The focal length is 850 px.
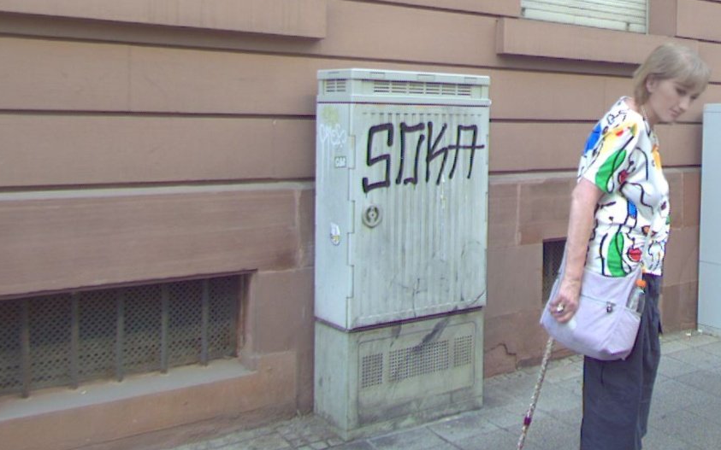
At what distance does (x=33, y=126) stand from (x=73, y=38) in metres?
0.35

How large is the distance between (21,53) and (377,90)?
4.37ft

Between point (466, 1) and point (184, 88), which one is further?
point (466, 1)

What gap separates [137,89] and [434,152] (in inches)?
49.2

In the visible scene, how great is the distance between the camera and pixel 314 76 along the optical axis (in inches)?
153

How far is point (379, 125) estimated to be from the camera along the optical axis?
3.69 metres

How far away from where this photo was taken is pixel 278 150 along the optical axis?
3855 mm

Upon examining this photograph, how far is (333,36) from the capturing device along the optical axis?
3.92 m

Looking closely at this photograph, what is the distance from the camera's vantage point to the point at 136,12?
3.43 metres

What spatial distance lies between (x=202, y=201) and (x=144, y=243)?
268mm

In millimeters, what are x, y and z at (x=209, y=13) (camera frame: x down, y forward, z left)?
(-844, 3578, 607)

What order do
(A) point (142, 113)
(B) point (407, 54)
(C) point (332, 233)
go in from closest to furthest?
(A) point (142, 113) → (C) point (332, 233) → (B) point (407, 54)

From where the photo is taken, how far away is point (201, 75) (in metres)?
3.64

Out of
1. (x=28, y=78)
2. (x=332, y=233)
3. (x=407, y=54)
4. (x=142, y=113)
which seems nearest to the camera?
(x=28, y=78)

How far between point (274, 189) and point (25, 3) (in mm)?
1188

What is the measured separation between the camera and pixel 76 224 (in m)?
3.42

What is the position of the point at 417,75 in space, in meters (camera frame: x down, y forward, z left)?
(-0.63, 3.71, -0.25)

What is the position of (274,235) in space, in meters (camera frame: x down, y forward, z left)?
(0.04, 3.84, 0.36)

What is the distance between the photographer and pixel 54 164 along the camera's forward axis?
341cm

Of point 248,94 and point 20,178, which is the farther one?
point 248,94

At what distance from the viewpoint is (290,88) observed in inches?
151

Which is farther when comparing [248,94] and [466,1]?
[466,1]

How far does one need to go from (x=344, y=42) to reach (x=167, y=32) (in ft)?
2.63
